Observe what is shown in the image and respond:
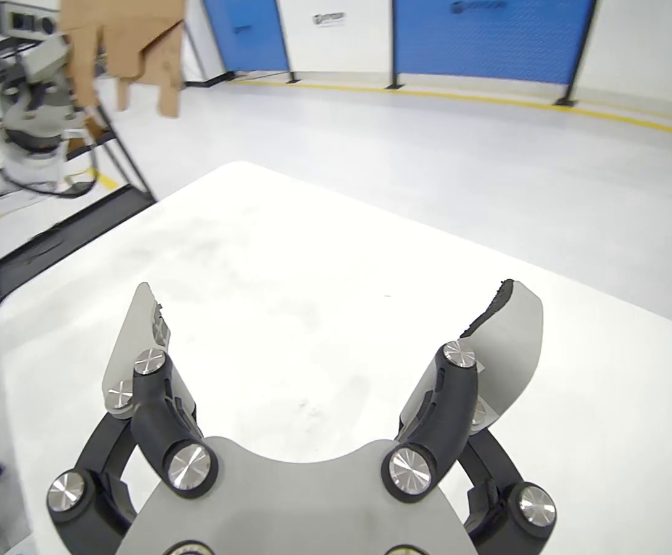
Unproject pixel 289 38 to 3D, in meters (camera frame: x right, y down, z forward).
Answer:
(-0.539, -2.653, 3.096)

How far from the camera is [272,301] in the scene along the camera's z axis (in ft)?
1.32

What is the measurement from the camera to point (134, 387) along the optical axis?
0.07 m

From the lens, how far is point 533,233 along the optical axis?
129.7cm

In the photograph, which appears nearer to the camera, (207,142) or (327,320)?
(327,320)

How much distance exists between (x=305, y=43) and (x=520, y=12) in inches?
83.01

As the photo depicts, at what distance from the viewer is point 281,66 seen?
3.39 metres

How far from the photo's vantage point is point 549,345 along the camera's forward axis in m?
0.32

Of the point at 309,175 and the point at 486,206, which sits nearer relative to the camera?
the point at 486,206

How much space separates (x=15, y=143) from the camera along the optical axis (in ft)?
0.88

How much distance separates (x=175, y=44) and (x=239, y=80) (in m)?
4.73

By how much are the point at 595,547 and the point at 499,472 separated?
0.793ft

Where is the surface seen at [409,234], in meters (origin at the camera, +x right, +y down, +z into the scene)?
(0.105, -0.064, 0.459)

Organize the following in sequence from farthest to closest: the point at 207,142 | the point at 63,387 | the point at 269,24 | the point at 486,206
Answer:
the point at 269,24 > the point at 207,142 > the point at 486,206 > the point at 63,387

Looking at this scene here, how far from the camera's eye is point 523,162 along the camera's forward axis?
1.66m

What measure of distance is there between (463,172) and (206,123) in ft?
8.49

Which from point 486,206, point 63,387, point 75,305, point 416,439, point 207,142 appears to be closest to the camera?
point 416,439

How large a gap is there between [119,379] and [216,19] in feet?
16.21

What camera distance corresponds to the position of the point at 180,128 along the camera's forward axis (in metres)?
2.87

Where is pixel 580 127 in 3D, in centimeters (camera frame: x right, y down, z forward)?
(152.9, -92.8, 182.5)

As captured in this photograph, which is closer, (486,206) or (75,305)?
(75,305)

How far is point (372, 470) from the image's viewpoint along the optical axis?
5.9 centimetres

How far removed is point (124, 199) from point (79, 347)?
1.23 meters
